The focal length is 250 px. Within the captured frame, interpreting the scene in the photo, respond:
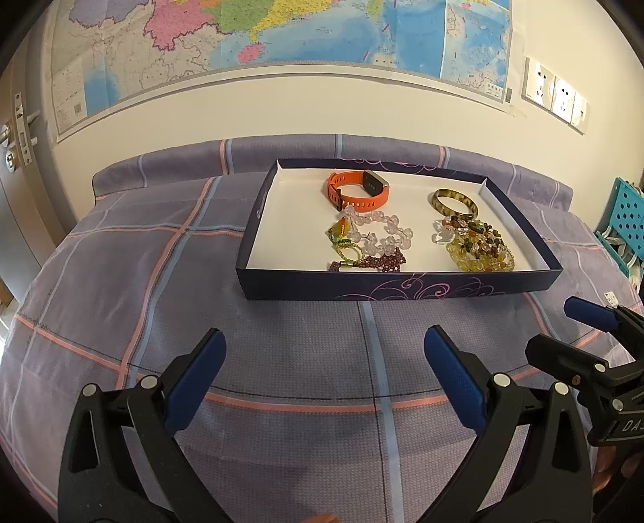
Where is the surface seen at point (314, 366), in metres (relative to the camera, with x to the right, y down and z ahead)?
(-0.005, 0.063, 0.138)

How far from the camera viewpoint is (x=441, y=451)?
0.096 meters

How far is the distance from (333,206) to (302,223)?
4.4 centimetres

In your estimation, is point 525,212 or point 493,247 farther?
point 525,212

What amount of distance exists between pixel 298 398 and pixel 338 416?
0.025 metres

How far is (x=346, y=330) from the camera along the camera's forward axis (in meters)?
0.157

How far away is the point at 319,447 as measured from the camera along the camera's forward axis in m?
0.102

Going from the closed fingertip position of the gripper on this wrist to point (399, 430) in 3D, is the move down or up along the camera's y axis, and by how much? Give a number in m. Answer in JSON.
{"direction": "down", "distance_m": 0.059}

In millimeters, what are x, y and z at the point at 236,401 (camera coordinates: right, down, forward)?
(-49, 80, 117)

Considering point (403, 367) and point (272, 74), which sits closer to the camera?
point (403, 367)

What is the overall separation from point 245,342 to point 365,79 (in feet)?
1.152

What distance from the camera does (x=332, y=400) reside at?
0.402 ft

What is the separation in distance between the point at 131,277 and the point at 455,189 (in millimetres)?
393

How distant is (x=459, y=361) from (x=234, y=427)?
4.58 inches

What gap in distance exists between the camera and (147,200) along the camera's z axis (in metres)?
0.265

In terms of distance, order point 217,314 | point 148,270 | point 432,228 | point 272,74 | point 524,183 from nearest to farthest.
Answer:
point 217,314, point 148,270, point 432,228, point 272,74, point 524,183

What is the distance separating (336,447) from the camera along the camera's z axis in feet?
0.334

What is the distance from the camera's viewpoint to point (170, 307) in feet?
0.518

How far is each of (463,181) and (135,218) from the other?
431 millimetres

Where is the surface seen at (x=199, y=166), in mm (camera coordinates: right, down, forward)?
(-193, -144, 328)

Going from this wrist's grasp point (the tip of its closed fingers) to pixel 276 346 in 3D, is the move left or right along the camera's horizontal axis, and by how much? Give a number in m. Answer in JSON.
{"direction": "left", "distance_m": 0.030}

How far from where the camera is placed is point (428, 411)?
4.53 inches

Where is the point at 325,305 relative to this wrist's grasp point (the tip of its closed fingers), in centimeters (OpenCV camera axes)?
(0.1, -0.3, 4.0)

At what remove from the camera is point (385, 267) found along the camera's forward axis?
18.9cm

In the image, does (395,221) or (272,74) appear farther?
(272,74)

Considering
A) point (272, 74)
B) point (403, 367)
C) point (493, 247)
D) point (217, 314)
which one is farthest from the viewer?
point (272, 74)

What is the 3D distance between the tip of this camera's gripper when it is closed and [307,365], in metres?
0.031
